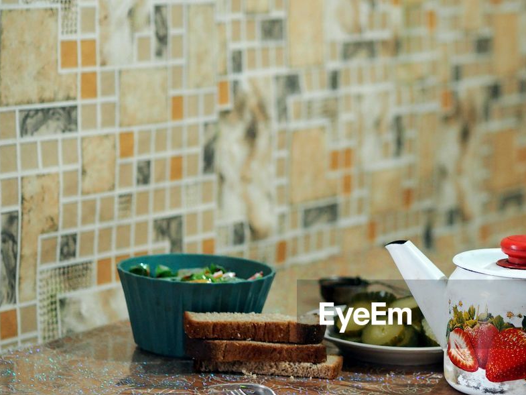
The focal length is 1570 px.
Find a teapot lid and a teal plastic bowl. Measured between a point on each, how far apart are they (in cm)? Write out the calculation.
Teapot lid: at (524, 261), depth ≈ 126.6 cm
Teal plastic bowl: at (184, 296), depth ≈ 138.6 cm
Gap across the image ≈ 29.4 cm
Depth gap = 138.6 - 126.6 = 12.0 cm
Total distance = sqrt(gap across the image^2 + depth gap^2) = sqrt(29.4^2 + 12.0^2) = 31.8 cm
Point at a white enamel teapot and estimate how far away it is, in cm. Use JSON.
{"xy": [501, 314], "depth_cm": 124.3}
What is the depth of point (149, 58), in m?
1.673
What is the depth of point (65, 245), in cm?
160.9
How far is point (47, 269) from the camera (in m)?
1.593
